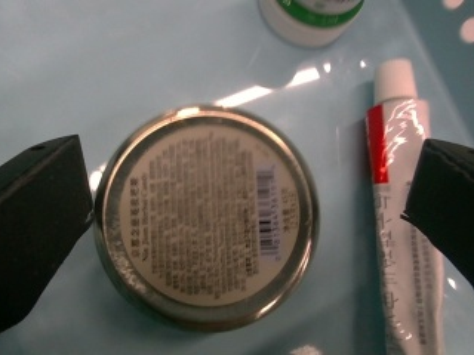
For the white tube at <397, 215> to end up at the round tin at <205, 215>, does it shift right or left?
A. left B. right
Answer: A
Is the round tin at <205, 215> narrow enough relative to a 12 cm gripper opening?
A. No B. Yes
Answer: B
